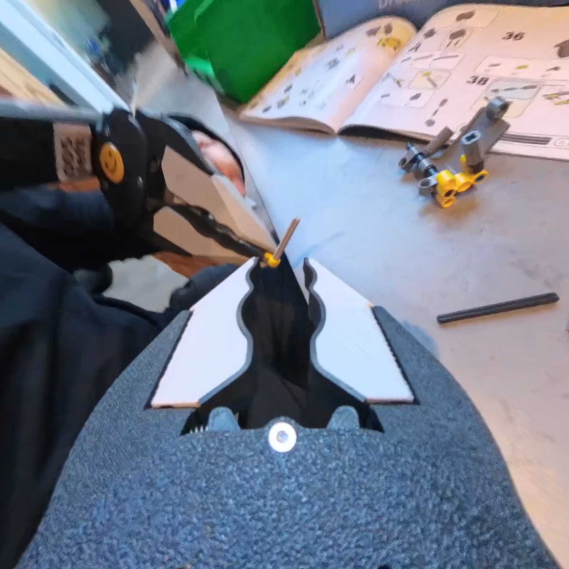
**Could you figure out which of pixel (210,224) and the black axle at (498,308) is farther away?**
pixel (210,224)

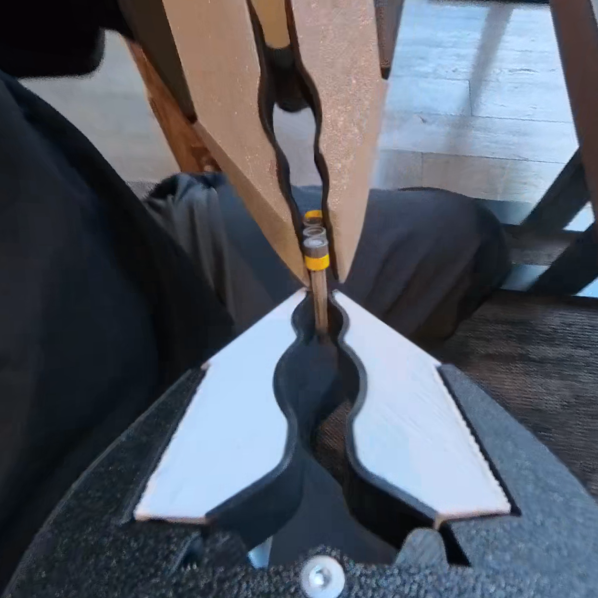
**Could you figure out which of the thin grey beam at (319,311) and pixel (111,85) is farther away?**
pixel (111,85)

